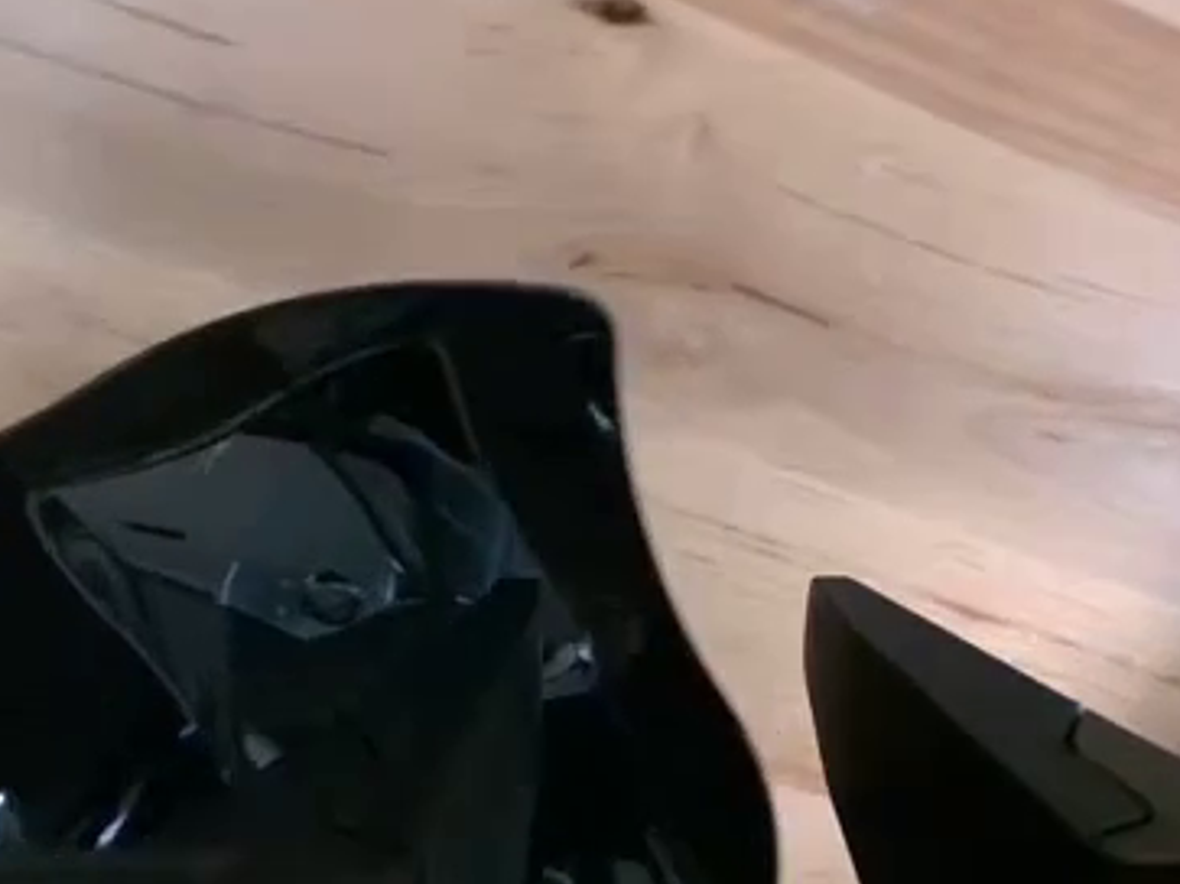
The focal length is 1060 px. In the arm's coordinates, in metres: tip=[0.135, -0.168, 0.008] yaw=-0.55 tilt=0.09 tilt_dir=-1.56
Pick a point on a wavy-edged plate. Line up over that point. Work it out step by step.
Wavy-edged plate: at (180, 632)
Spot straight below the gripper: (668, 512)
Gap right in the image ≈ -0.055 m
Gap up in the image ≈ -0.006 m
Image right, in the arm's axes = (cos(yaw), sin(yaw)) = (cos(-0.55), sin(-0.55)) = (0.853, -0.523)
Image up, in the arm's axes = (-sin(yaw), cos(yaw)) = (0.523, 0.853)
Move = gap right × image right + gap up × image up = -0.055 × (0.853, -0.523) + (-0.006) × (0.523, 0.853) = (-0.050, 0.024) m
Target = tip + move = (0.135, -0.168) + (-0.050, 0.024) = (0.085, -0.144) m
Length of the move = √((-0.050)² + 0.024²) = 0.055 m
Lined up already (within 0.02 m)? 0.055 ≥ 0.02, so no
